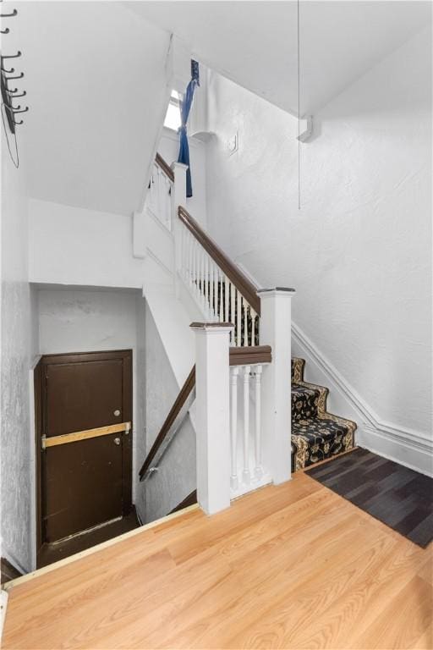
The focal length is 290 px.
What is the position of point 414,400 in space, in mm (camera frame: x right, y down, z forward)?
(1324, 505, 1906)

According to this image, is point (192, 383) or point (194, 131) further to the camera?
point (194, 131)

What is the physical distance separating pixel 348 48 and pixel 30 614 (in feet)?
11.2

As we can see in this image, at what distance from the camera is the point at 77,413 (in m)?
3.10

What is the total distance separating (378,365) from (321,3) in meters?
2.28

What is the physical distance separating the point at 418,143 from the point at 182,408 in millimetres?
2340

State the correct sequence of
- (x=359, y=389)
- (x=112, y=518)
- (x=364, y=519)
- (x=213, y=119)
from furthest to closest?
(x=213, y=119) > (x=112, y=518) > (x=359, y=389) > (x=364, y=519)

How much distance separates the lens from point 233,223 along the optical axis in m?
3.72

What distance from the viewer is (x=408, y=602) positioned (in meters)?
1.04

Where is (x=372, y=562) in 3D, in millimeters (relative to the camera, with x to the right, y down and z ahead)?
(658, 1000, 1204)

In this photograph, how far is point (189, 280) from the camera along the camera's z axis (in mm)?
2865

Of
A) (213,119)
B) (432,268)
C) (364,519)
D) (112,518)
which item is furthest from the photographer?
(213,119)

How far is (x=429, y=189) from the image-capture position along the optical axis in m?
1.79

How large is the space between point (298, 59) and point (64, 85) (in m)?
1.57

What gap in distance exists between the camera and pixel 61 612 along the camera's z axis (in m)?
1.01

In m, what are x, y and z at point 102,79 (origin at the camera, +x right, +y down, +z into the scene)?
(-0.73, -1.57, 1.83)

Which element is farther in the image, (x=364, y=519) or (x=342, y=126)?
(x=342, y=126)

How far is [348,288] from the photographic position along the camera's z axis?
2.29m

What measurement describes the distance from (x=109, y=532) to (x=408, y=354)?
140 inches

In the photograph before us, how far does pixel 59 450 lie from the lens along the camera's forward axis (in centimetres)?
300

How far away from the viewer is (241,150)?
3.58 metres

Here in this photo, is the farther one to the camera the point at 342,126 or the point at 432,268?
the point at 342,126

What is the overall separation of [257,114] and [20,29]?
2.50 m
